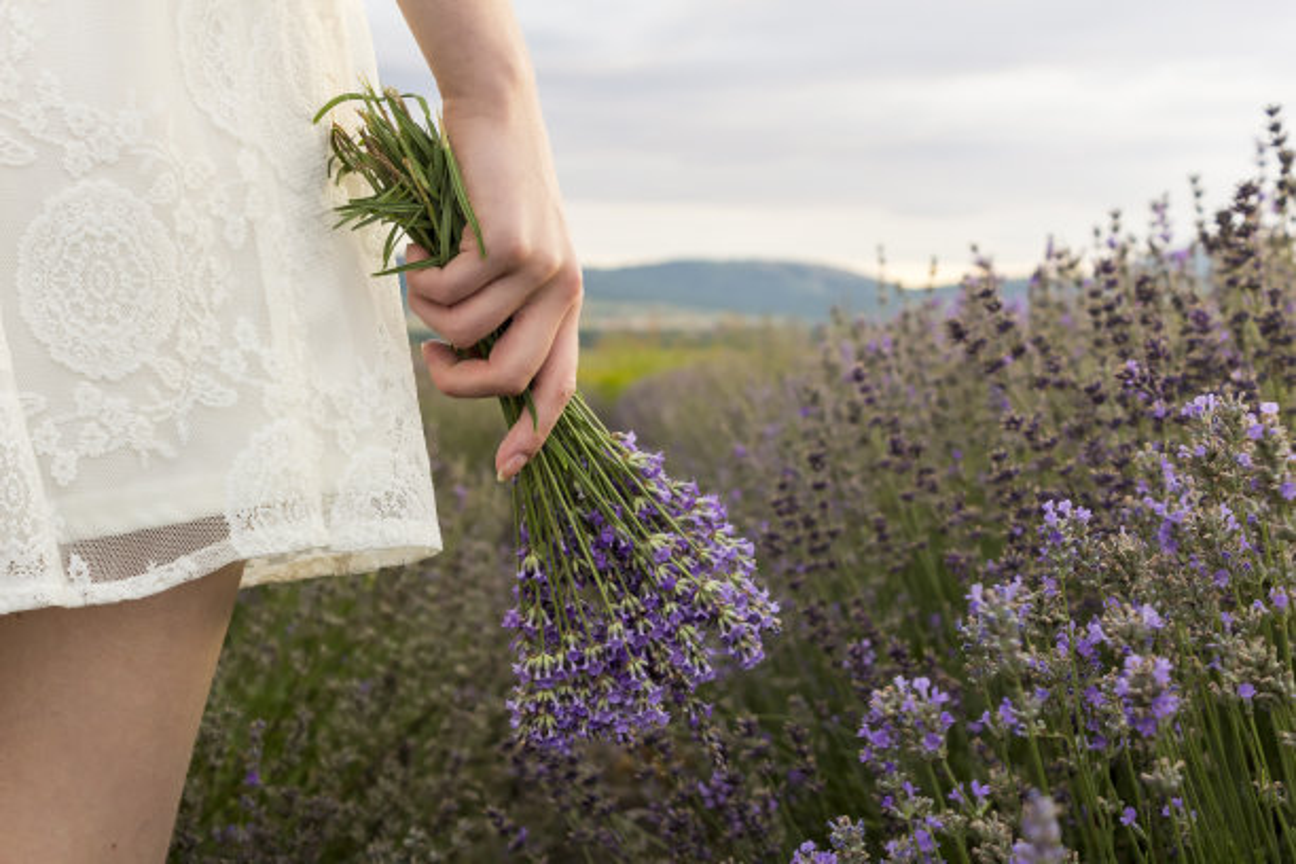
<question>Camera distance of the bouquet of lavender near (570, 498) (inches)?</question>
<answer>Approximately 30.1 in.</answer>
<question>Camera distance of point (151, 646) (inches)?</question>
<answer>Approximately 25.3 in.</answer>
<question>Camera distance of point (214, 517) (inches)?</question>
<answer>Approximately 25.4 in.</answer>
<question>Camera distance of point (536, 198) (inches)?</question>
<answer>Approximately 26.9 in.</answer>
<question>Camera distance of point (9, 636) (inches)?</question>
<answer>Approximately 24.8 in.</answer>
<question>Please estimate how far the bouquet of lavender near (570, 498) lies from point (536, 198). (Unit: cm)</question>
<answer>Approximately 13.7 cm.</answer>
